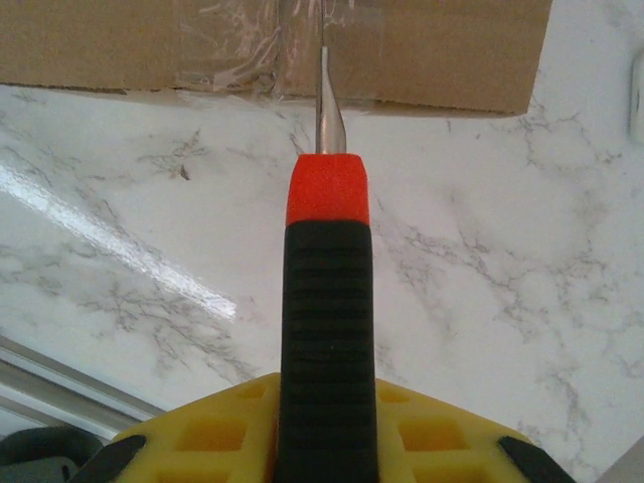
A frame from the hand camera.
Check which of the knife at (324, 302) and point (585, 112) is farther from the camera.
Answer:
Point (585, 112).
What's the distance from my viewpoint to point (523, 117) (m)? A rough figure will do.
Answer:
Approximately 0.28 m.
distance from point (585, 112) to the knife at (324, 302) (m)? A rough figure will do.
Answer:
Approximately 0.31 m.
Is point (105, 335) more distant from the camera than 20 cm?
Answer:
Yes.
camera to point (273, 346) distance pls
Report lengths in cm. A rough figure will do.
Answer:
Approximately 30 cm.
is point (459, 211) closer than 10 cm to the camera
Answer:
No.
